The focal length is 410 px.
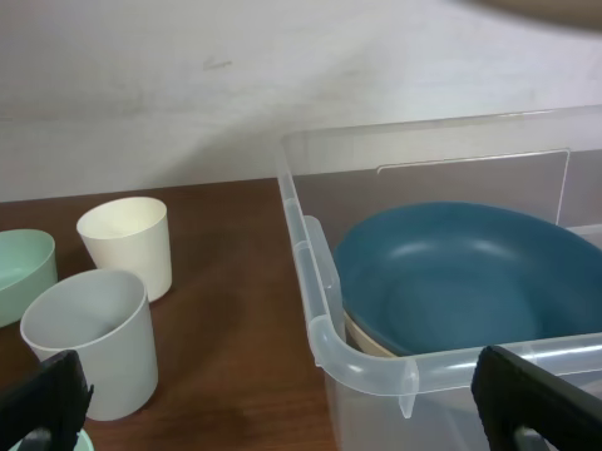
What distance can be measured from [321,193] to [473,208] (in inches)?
5.40

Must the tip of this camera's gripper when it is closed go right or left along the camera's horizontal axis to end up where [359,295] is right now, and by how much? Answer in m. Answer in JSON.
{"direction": "right", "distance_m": 0.051}

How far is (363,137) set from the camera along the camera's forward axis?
0.36 meters

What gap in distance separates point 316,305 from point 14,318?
12.40 inches

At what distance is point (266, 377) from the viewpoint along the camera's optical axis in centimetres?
29.7

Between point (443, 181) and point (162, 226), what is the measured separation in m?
0.27

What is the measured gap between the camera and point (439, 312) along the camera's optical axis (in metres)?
0.33

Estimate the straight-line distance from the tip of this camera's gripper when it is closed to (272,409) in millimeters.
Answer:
202

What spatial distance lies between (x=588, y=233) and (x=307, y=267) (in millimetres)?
388

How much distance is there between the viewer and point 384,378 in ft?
0.51

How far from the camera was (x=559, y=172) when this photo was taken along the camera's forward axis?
40.9 cm

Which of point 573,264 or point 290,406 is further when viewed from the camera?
point 573,264

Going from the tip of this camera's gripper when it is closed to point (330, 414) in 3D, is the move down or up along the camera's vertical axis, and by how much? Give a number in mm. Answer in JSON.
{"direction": "down", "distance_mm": 92}

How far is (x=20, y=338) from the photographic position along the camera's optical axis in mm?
338

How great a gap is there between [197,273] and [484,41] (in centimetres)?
48.8

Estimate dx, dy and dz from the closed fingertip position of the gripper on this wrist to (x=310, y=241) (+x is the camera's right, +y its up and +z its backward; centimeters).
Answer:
(0.9, 2.6, -12.4)

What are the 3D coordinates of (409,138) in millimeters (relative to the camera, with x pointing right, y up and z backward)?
(97, 79, -371)

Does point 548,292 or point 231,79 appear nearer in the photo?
point 548,292

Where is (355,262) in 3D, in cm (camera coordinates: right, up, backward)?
(4.5, -3.1, -34.1)

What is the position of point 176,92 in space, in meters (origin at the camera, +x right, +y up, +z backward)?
(-0.170, 0.181, -0.545)

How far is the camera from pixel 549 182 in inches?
16.27

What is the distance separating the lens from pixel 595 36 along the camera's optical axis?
57.5 cm

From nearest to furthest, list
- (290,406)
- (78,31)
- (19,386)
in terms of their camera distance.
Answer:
(19,386) → (290,406) → (78,31)

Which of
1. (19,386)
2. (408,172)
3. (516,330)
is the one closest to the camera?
(19,386)

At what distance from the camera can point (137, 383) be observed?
0.856 ft

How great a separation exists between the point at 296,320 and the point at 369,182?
14.5 cm

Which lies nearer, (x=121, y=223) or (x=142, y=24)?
(x=121, y=223)
